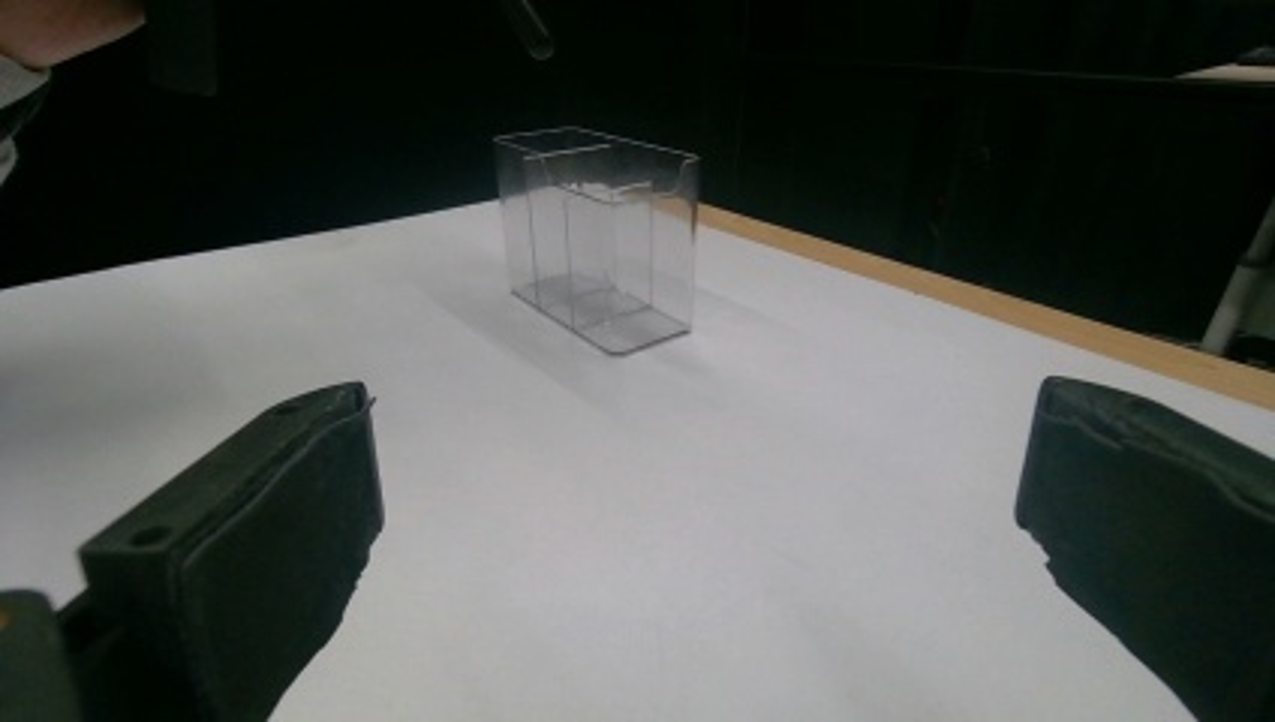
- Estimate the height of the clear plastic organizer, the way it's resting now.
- The clear plastic organizer rises 0.096 m from the table.
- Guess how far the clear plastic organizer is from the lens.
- The distance between the lens and the clear plastic organizer is 0.330 m.
